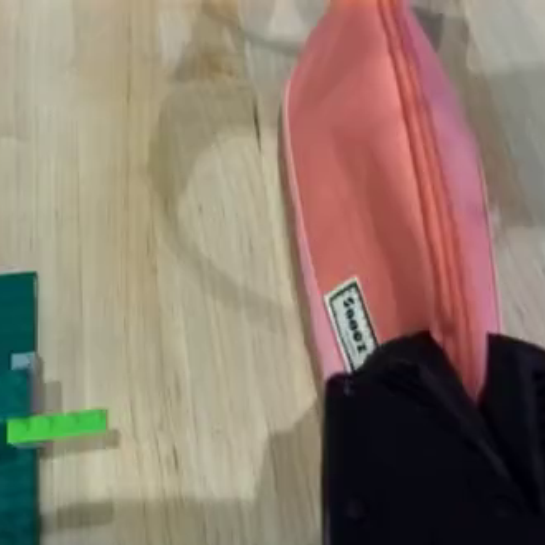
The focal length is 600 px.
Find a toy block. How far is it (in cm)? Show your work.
Pixel: (43, 428)
Endpoints: (8, 433), (106, 419)
Size in pixels = √((106 - 8)² + (433 - 419)²) = 99 px
Physical size ≈ 3.2 cm
Distance from the camera = focal length × physical size / size in pixels = 600 × 3.2 / 99 = 19.4 cm
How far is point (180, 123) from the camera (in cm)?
31.5
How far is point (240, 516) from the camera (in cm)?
24.8
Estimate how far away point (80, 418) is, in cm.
20.3
